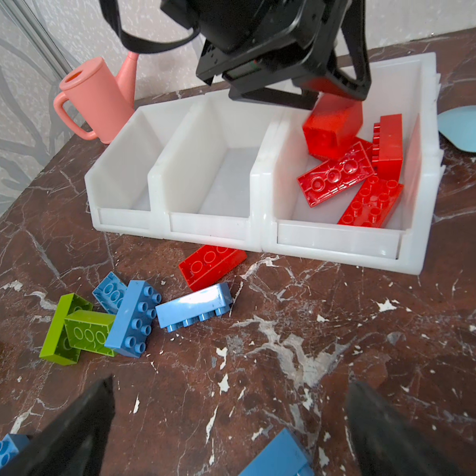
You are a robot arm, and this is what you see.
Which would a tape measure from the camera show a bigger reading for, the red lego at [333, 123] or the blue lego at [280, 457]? The red lego.
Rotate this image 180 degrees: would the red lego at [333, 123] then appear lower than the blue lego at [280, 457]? Yes.
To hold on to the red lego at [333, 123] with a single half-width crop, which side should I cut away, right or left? Left.
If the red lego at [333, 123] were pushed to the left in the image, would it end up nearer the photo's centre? Yes.
